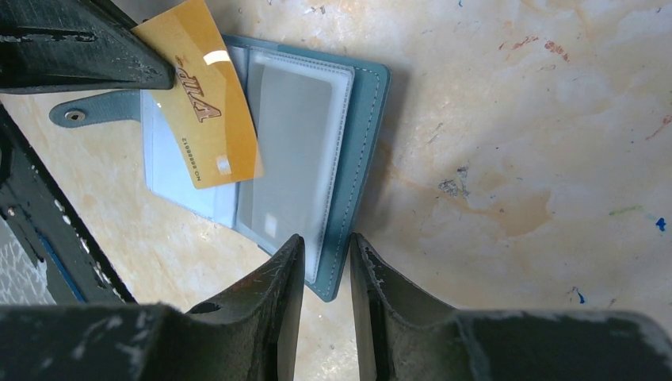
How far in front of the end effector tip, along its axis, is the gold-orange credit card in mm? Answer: 63
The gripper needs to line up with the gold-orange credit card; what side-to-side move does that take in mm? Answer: left 62
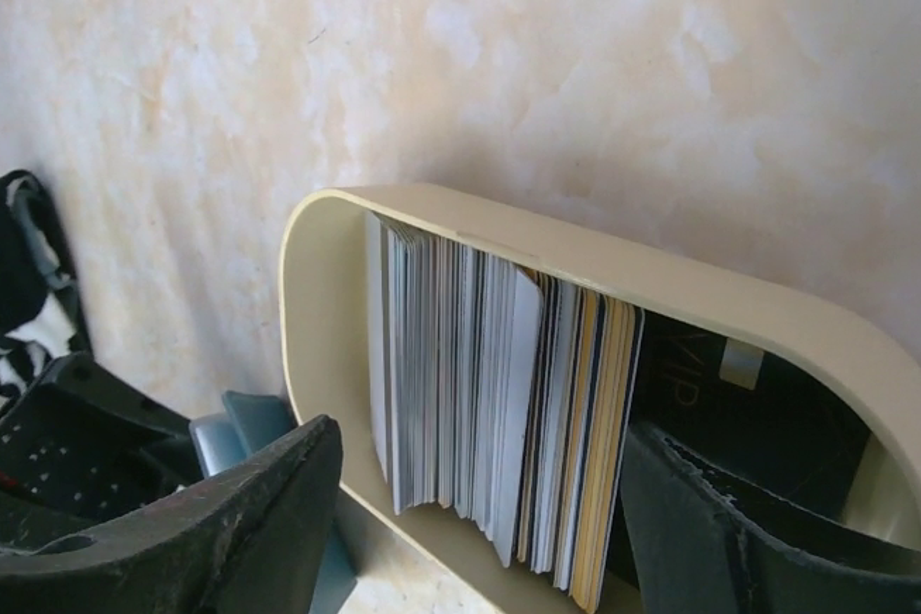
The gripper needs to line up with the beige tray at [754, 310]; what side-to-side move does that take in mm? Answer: right 51
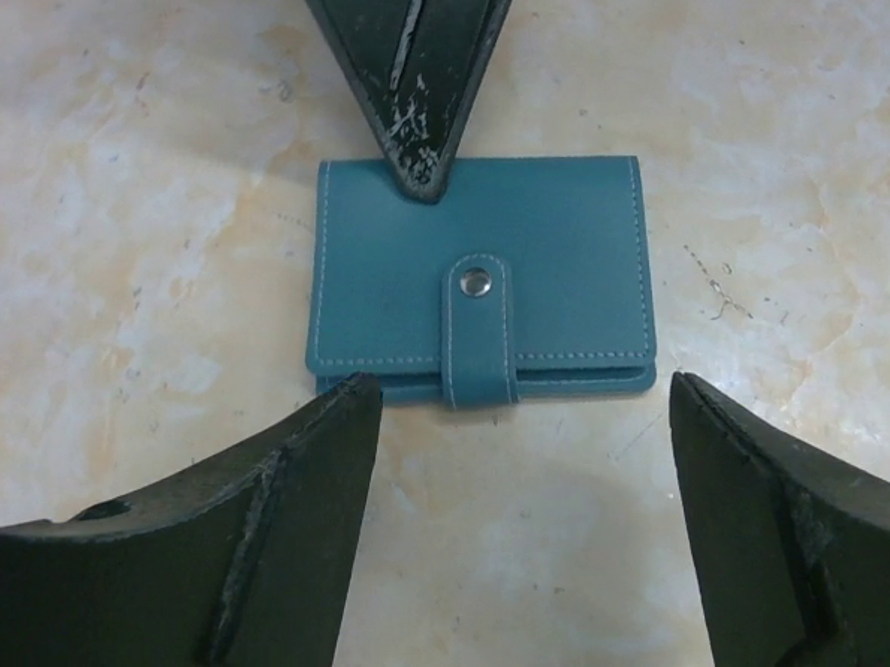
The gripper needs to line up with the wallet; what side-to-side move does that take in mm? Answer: left 12
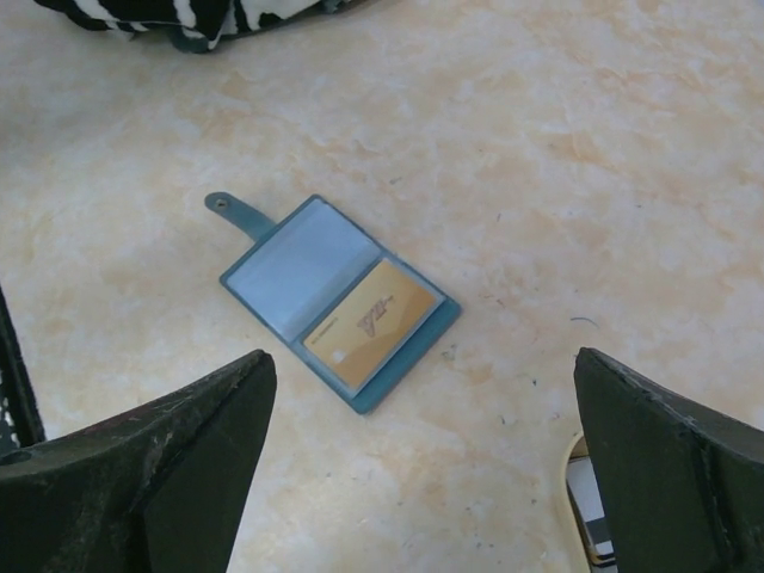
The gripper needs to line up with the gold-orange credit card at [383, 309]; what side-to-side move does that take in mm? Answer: left 35
